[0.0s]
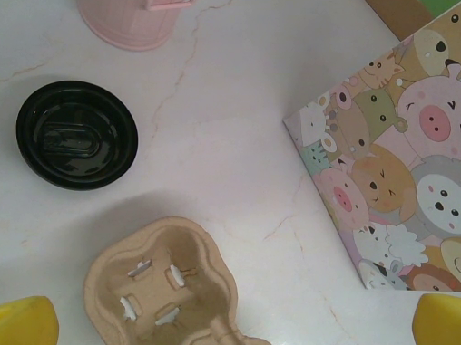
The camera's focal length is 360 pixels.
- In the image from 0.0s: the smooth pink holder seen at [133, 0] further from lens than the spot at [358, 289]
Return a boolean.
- False
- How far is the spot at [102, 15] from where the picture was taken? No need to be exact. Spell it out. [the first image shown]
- Three hundred five millimetres
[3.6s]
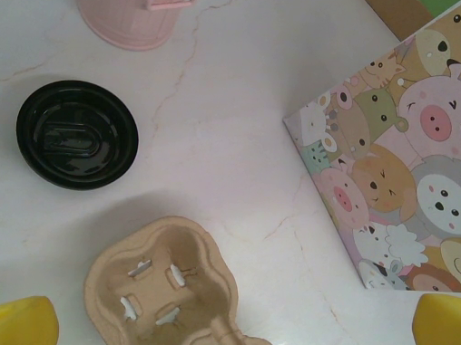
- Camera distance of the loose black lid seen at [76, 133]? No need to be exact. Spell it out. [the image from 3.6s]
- Two hundred ninety-one millimetres
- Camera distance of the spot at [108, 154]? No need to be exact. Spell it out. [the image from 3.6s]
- Two hundred ninety-nine millimetres
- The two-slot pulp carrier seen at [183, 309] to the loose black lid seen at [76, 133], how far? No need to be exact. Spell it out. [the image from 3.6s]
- One hundred seventy millimetres
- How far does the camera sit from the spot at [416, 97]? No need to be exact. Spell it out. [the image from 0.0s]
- Two hundred sixty-one millimetres
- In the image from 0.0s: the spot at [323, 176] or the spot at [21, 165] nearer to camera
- The spot at [21, 165]
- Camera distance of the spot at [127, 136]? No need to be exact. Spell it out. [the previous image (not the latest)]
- Two hundred ninety-nine millimetres
